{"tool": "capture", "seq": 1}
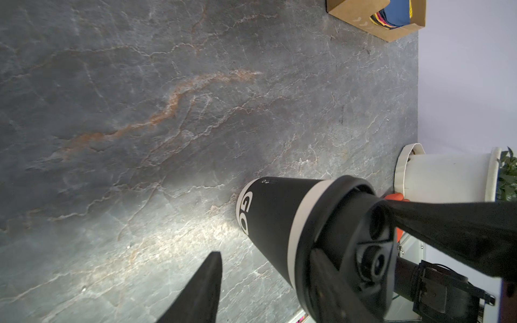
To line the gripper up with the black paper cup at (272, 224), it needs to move 9 mm to the right.
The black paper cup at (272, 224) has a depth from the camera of 125 mm.
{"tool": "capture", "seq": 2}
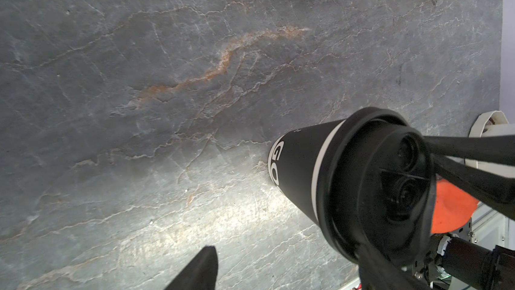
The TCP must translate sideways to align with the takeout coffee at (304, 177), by 14 mm to the right.
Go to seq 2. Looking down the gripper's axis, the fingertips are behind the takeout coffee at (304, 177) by 42 mm.
